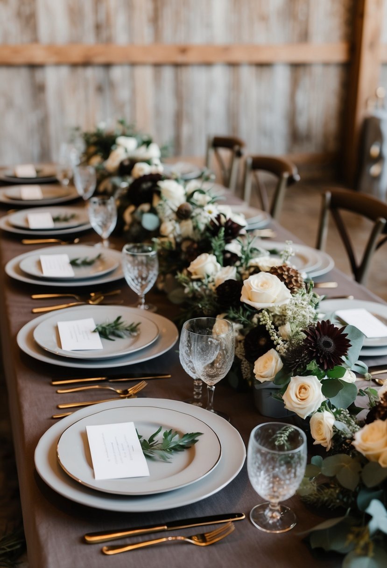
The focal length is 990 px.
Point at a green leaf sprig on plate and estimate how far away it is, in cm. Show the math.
Pixel: (166, 443)
Endpoints: (142, 448), (202, 435)
Size in pixels = √((202 − 142)² + (448 − 435)²) = 61 px
Physical size ≈ 9.2 cm
Depth = focal length × physical size / size in pixels = 990 × 9.2 / 61 = 149.3 cm
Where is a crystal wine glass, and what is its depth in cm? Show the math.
Pixel: (276, 473)
Endpoints: (272, 532), (278, 422)
Size in pixels = √((278 − 272)² + (532 − 422)²) = 110 px
Physical size ≈ 14.7 cm
Depth = focal length × physical size / size in pixels = 990 × 14.7 / 110 = 132.3 cm
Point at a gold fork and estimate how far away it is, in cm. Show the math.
Pixel: (191, 539)
Endpoints: (102, 551), (233, 529)
Size in pixels = √((233 − 102)² + (551 − 529)²) = 133 px
Physical size ≈ 17.9 cm
Depth = focal length × physical size / size in pixels = 990 × 17.9 / 133 = 133.2 cm
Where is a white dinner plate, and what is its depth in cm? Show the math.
Pixel: (154, 500)
Endpoints: (36, 468), (244, 457)
Size in pixels = √((244 − 36)² + (468 − 457)²) = 208 px
Physical size ≈ 29.9 cm
Depth = focal length × physical size / size in pixels = 990 × 29.9 / 208 = 142.3 cm
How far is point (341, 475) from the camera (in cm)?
133.4
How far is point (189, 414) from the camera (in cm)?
157.4
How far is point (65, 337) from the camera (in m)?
1.863
